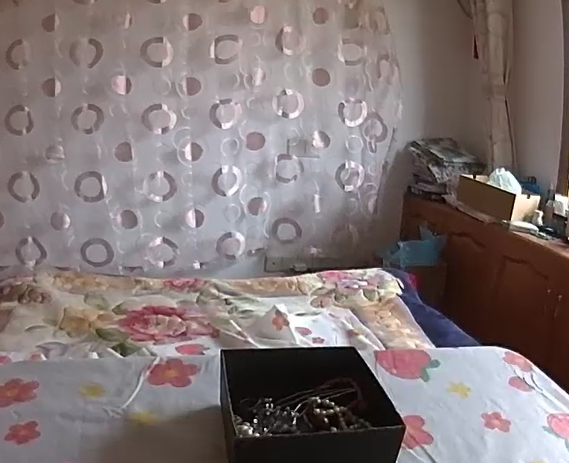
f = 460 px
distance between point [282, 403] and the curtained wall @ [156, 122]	1.9 m
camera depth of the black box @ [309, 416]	0.3 m
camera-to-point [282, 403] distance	0.4 m
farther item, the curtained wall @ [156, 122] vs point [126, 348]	The curtained wall @ [156, 122]
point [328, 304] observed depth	1.4 m
